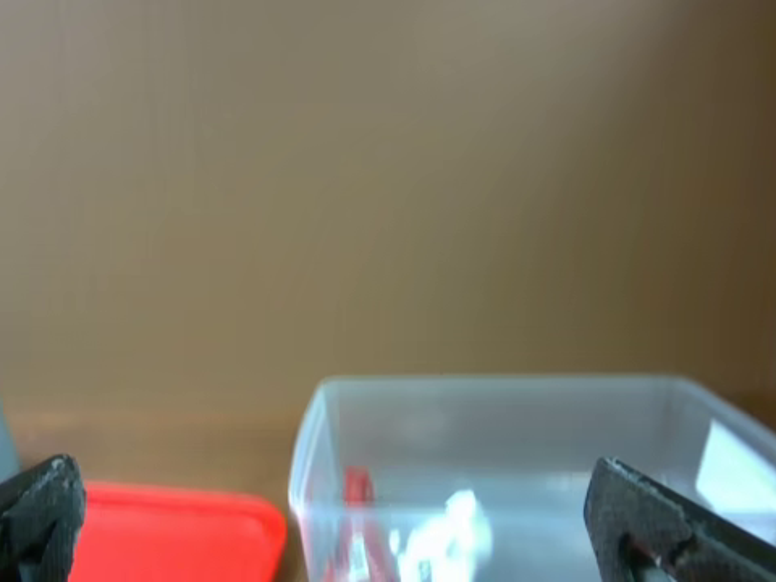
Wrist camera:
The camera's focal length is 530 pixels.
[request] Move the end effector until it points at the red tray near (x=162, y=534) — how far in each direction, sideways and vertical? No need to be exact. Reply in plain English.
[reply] Go 145 mm to the left and 295 mm down.
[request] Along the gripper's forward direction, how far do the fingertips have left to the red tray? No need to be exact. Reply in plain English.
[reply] 238 mm from the fingertips.
